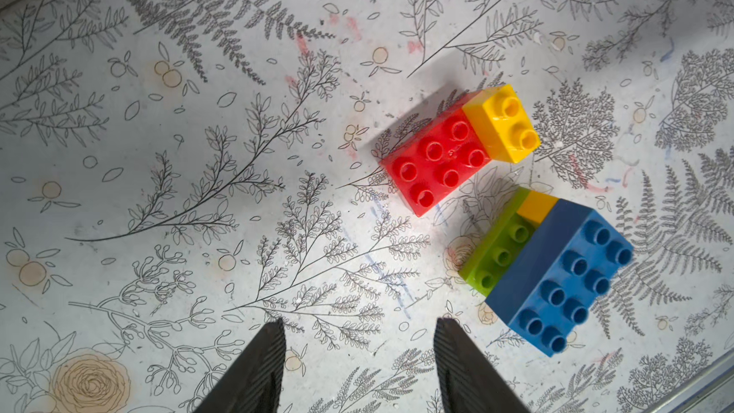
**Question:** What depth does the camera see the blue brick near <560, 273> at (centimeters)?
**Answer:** 13.2 cm

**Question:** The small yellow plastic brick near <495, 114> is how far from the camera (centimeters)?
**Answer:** 12.8 cm

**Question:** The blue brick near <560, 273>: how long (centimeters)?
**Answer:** 6.3 cm

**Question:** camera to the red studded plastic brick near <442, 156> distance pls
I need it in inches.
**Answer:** 5.6 in

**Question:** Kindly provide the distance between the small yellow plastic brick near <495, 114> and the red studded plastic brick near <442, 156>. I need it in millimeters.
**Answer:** 30 mm

